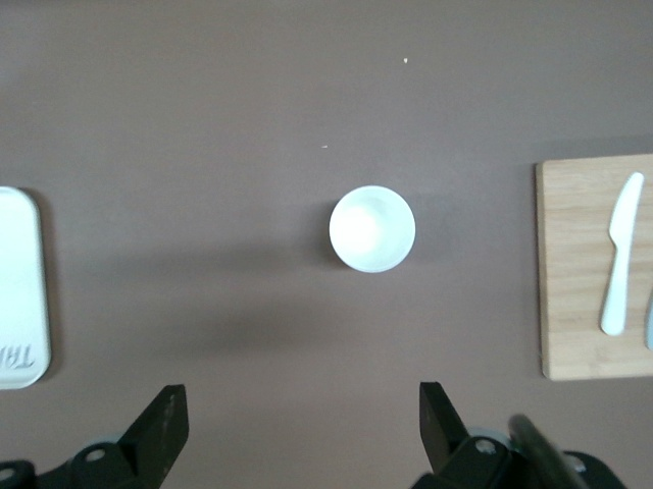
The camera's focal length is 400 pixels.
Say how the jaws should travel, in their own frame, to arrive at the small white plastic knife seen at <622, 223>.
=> 0.324m to the right, 0.054m up, 0.254m forward.
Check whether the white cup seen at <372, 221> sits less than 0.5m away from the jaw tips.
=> Yes.
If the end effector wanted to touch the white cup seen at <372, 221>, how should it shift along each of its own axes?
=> 0.057m to the right, 0.057m up, 0.243m forward.
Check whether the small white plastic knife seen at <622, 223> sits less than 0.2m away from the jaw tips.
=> No.
